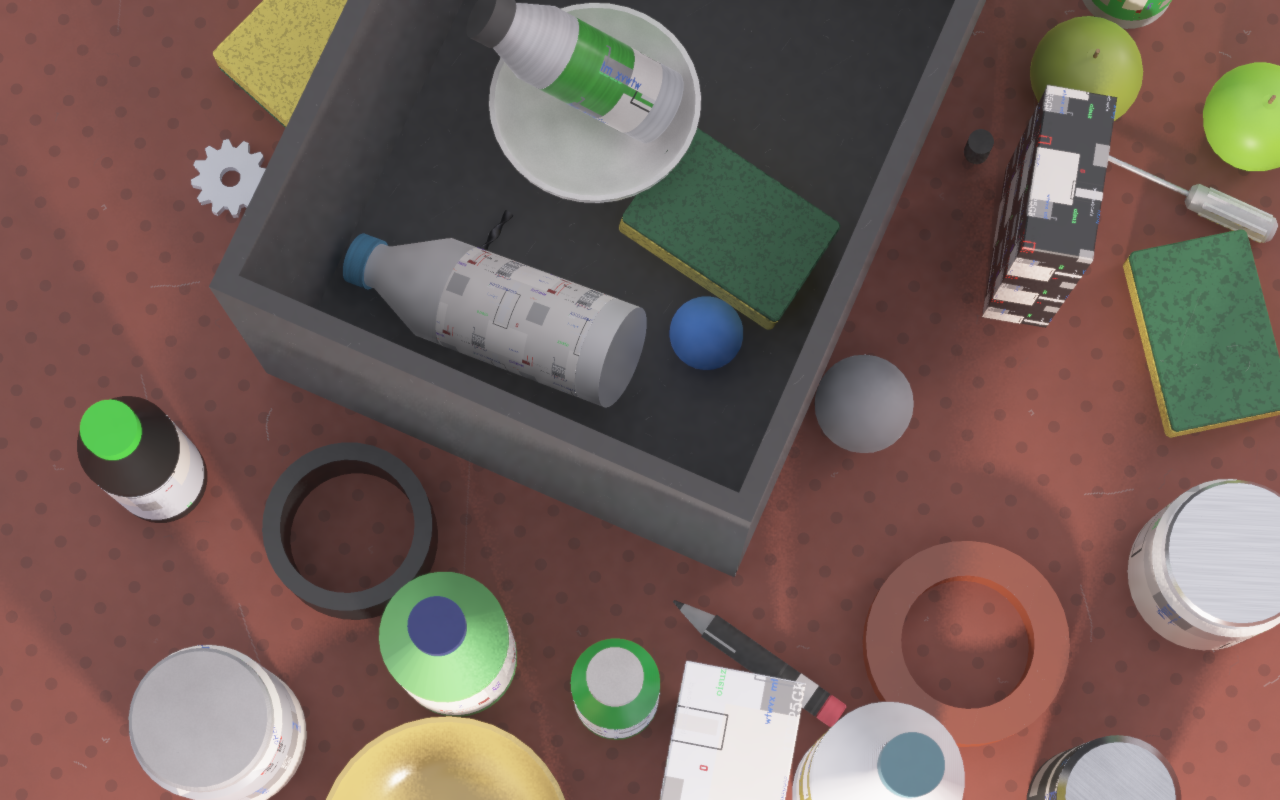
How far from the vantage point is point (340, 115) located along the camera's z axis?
1.44m

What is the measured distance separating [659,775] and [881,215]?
36.8 cm

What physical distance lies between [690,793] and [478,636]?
0.509ft

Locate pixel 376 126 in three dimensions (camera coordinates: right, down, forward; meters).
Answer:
(-0.150, -0.156, 1.536)

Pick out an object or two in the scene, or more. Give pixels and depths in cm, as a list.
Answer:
- marker (762, 661): 153.6 cm
- bottle (580, 65): 149.1 cm

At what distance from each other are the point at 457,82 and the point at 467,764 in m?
0.41

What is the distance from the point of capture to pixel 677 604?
154.9 centimetres

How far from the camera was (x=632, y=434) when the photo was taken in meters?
1.57

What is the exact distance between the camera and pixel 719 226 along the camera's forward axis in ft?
5.05

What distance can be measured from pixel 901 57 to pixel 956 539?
0.29 meters

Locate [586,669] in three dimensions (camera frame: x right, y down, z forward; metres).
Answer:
(-0.028, 0.144, 1.433)

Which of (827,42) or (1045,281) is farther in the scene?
(827,42)

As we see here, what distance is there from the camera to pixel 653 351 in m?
1.58

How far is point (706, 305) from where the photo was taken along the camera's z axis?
154.9 centimetres

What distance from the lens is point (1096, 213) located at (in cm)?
143.1

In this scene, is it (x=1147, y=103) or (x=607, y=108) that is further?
(x=1147, y=103)

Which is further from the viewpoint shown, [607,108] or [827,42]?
[827,42]

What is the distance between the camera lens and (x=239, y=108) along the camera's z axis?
5.295 feet
